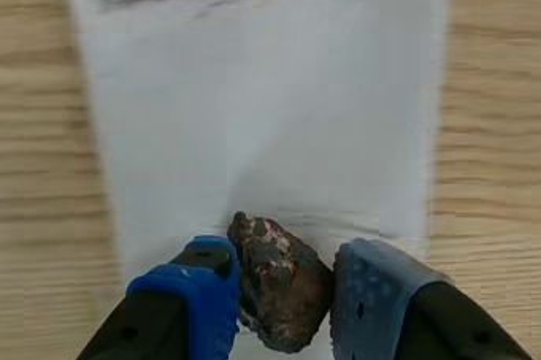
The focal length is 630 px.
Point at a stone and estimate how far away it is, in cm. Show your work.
Location: (278, 283)
Edge pixels: (240, 287), (332, 272)
Span in pixels = √((332 − 240)² + (287 − 272)²) = 93 px
Physical span ≈ 2.0 cm
Depth = focal length × physical span ÷ span in pixels = 630 × 2.0 ÷ 93 = 13.5 cm
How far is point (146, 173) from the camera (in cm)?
11.3
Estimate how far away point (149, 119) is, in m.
0.108
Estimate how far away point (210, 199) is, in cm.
11.6
